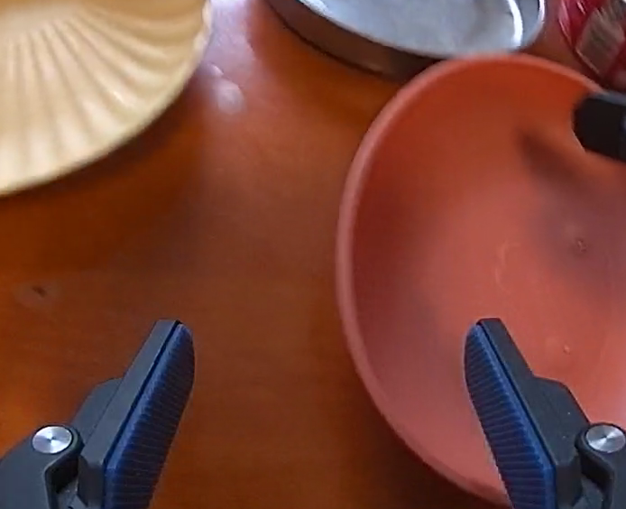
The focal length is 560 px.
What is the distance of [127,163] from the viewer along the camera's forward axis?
176mm

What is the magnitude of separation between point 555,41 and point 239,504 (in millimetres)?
244

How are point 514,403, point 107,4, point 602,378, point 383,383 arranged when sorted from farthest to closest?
1. point 107,4
2. point 602,378
3. point 383,383
4. point 514,403

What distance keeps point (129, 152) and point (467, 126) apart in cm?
11.6

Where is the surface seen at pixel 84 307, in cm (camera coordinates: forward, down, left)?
(15.4, 1.7, 6.7)

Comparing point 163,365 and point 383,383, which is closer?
point 163,365

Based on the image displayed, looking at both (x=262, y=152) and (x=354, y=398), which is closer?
(x=354, y=398)

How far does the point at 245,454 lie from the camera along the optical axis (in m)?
0.145

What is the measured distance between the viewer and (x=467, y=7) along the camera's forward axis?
238mm

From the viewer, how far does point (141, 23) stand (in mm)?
194

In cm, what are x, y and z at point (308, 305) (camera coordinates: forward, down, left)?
(16.6, 1.5, 0.2)

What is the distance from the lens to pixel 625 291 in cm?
17.7

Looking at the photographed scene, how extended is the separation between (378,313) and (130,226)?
0.081 meters

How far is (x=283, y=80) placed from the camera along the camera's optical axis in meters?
0.201

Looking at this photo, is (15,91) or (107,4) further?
(107,4)

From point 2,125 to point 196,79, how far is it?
74mm

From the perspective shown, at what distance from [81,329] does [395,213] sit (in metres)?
0.099

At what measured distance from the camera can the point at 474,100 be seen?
0.180m

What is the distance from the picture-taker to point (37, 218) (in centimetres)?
16.2

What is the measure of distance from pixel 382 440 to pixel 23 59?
0.601ft

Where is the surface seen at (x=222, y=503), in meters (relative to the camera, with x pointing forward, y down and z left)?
(0.138, 0.068, 0.025)

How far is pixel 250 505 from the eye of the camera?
0.139m

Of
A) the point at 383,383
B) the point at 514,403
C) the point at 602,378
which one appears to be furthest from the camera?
the point at 602,378
